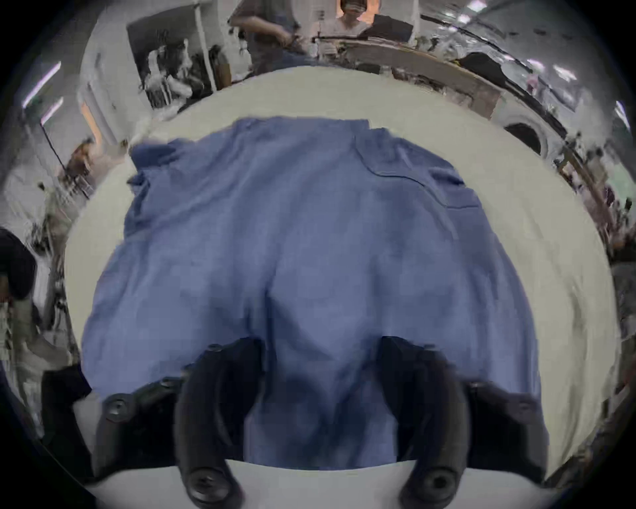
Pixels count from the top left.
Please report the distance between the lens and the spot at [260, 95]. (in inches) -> 11.0 inches
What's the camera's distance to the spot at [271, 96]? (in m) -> 0.273 metres
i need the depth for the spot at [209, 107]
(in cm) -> 28.2 centimetres
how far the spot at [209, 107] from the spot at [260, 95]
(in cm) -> 12.1 centimetres
